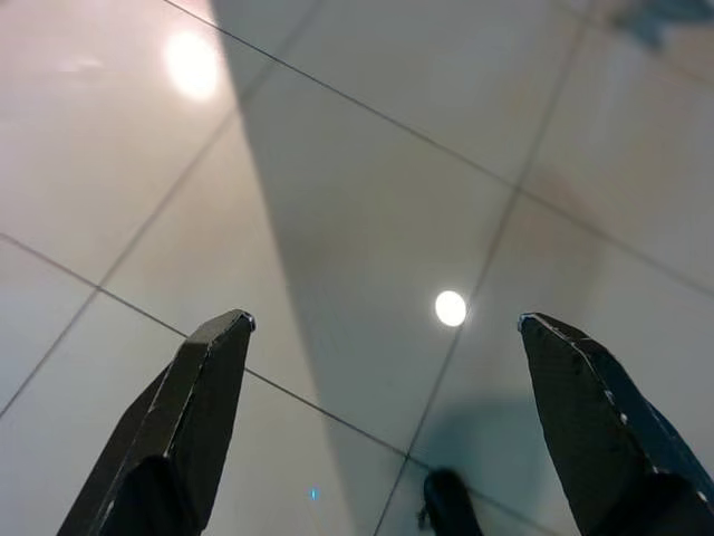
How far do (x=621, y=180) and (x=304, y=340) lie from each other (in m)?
0.709

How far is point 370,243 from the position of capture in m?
0.832

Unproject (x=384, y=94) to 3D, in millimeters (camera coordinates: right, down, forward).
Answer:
(50, -346, 909)

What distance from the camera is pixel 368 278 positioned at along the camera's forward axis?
0.815 meters

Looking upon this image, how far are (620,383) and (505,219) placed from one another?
2.713 ft

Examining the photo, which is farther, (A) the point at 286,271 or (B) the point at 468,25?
(B) the point at 468,25

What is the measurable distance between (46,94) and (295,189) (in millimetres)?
488

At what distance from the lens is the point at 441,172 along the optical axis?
2.881 ft

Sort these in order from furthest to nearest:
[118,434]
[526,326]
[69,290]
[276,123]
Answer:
[276,123] → [69,290] → [526,326] → [118,434]

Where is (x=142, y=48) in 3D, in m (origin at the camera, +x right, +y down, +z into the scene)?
(-0.420, -0.424, 0.877)

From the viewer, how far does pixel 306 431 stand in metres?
0.699

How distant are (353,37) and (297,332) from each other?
61.5 centimetres

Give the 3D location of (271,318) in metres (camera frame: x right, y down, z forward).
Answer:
(-0.147, 0.086, 0.766)

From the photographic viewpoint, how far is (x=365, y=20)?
95.6 cm

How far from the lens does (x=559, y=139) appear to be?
3.045 feet

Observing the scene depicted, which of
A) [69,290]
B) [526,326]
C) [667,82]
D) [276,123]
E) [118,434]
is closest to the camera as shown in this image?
[118,434]

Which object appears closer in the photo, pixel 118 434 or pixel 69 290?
pixel 118 434

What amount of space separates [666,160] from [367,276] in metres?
0.688

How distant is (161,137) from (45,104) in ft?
0.712

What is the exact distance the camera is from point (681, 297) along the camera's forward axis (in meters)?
0.855

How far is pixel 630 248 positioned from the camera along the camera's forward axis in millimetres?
874

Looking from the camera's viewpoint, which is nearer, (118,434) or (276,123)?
(118,434)

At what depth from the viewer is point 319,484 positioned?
2.197 ft
